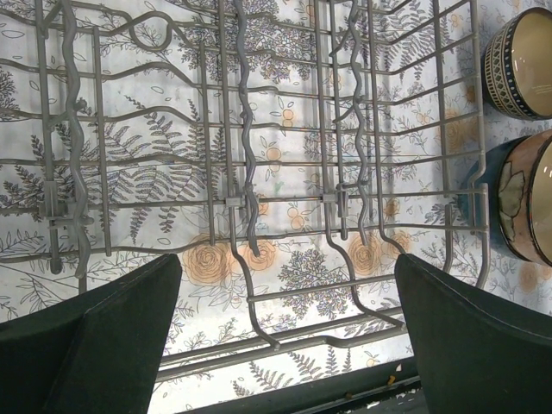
Along the viewing direction, how far away is point (200,42), in mm? Roughly is fine.
About 279 mm.
How far is point (376,291) from me, looking through this camera, in mm? Roughly is fine.
About 350 mm.
Less than 700 mm from the camera: is that where point (371,19) is? (yes/no)
Yes.
Which is closer to where the photo was taken from, point (65,123) or point (461,274)?
Point (65,123).
Measure point (376,291) to point (200,42), straight line. (Unit: mm) Roughly is fine.
About 264 mm.
From the camera, how far is point (155,121), in mm? Roughly is fine.
About 270 mm.
What's the depth to point (9,191), in mm? Roughly is fine.
About 235 mm.
